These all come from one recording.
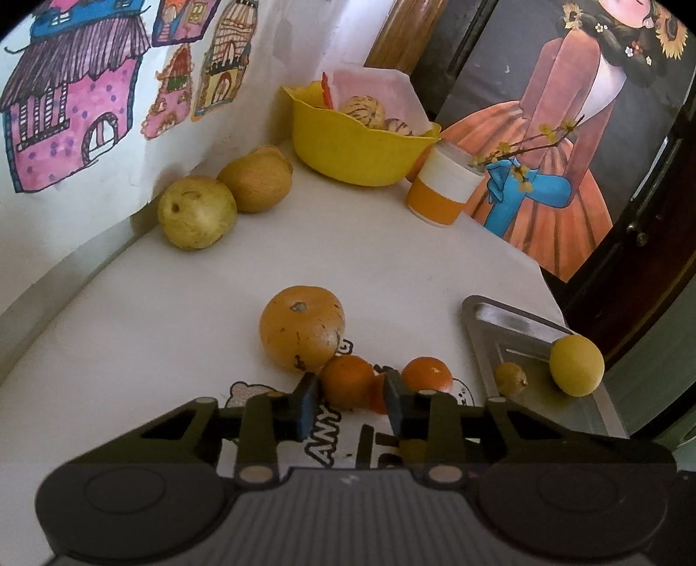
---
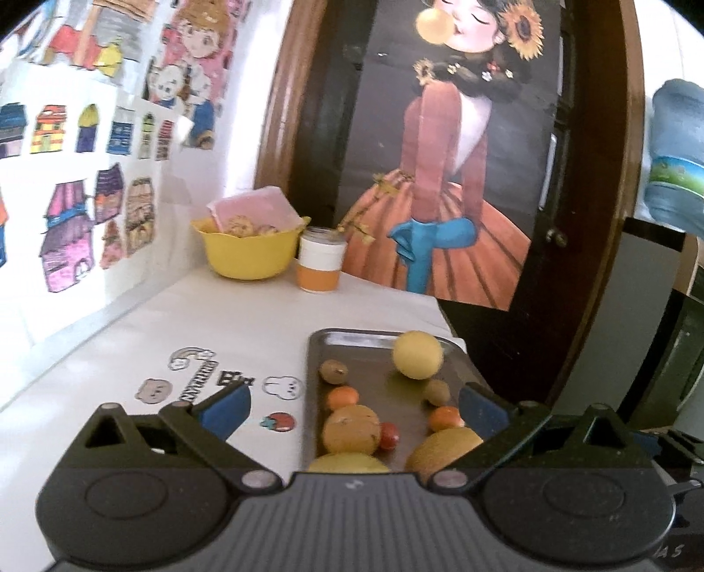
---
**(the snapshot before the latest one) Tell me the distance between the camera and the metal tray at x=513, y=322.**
around 11.9 inches

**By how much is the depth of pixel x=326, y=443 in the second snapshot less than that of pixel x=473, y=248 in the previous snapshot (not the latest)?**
7.4 inches

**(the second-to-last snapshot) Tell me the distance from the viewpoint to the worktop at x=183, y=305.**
around 6.9 inches

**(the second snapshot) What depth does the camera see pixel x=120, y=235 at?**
around 12.6 inches

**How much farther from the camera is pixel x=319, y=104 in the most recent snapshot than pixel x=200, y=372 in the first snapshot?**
24.3 inches

